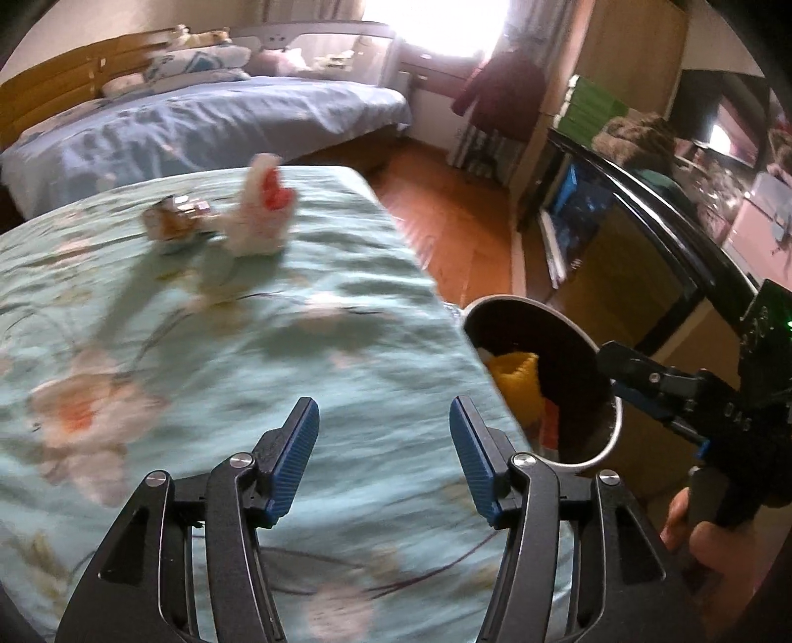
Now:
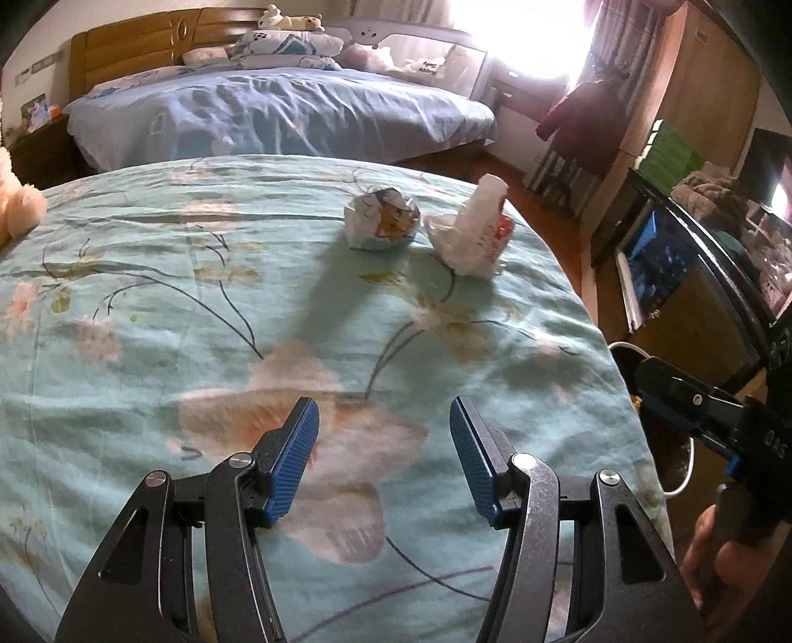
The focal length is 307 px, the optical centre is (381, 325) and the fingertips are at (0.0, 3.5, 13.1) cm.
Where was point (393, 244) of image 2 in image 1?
[185, 243]
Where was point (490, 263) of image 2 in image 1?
[267, 238]
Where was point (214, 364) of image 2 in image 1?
[53, 365]
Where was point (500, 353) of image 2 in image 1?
[258, 324]
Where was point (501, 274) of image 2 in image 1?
[293, 246]
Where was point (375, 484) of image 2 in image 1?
[125, 444]
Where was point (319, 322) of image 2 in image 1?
[115, 322]
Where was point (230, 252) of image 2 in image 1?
[78, 279]
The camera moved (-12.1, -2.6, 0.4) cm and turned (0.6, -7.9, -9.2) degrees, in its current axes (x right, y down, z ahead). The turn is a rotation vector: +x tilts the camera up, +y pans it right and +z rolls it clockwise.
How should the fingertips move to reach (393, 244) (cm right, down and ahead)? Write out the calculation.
Match in image 1: (185, 243)
Lens distortion: too large to triangulate
Depth by eye: about 21.0 cm
Right of the camera: about 0.9 cm
Down from the camera: about -5.7 cm
From the fingertips = (right, down, depth) - fingertips = (0.9, -5.7, 21.0) - (0.0, 3.5, 13.1) = (0.9, -9.2, 7.9) cm
Between the fingers? no
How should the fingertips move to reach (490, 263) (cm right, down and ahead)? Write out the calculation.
Match in image 1: (267, 238)
Lens distortion: too large to triangulate
Depth by eye: about 20.8 cm
Right of the camera: about 7.9 cm
Down from the camera: about -4.4 cm
From the fingertips = (right, down, depth) - fingertips = (7.9, -4.4, 20.8) - (0.0, 3.5, 13.1) = (7.9, -7.9, 7.7) cm
Between the fingers? no
